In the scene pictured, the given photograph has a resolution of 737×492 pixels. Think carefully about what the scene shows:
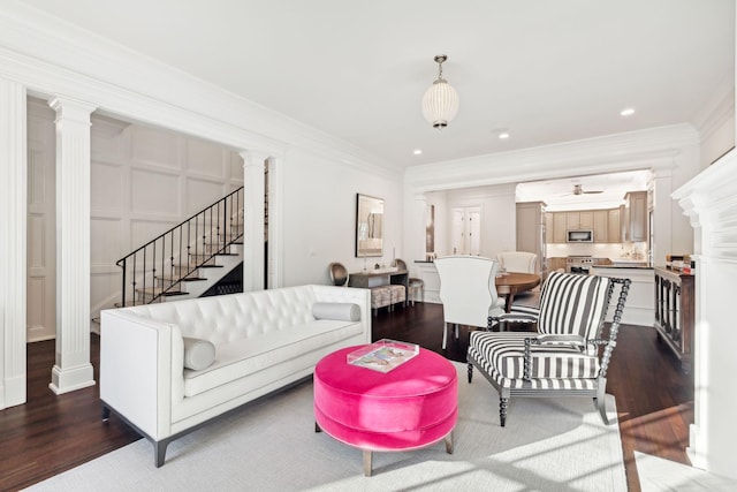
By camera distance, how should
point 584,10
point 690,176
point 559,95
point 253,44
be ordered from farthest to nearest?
1. point 690,176
2. point 559,95
3. point 253,44
4. point 584,10

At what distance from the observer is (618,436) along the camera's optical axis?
2219mm

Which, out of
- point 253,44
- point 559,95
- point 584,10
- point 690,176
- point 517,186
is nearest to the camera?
point 584,10

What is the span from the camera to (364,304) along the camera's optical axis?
3.63 meters

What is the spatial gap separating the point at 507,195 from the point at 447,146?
12.3ft

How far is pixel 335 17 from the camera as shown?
2537mm

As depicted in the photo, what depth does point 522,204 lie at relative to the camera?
29.1 feet

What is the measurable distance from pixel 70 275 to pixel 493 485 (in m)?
3.39

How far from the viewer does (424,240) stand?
24.4 feet

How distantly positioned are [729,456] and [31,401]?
14.7 feet

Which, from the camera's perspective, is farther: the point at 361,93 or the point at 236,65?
the point at 361,93

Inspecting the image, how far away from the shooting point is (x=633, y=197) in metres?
8.23

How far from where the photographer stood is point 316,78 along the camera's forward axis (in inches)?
138

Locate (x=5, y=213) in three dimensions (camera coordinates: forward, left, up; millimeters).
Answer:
(2521, 2637, 234)

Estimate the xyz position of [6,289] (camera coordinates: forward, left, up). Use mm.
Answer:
(2529, 2637, -319)

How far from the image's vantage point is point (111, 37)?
2811 millimetres

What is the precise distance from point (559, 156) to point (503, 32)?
11.8 ft

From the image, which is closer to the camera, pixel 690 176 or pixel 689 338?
pixel 689 338

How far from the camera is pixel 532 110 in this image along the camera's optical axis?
4.23 m

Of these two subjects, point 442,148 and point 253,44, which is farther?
point 442,148

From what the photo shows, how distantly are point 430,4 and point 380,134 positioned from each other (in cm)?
285

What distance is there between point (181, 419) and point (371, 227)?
4.81 m

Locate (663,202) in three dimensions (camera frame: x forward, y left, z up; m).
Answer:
(4.94, -4.20, 0.62)
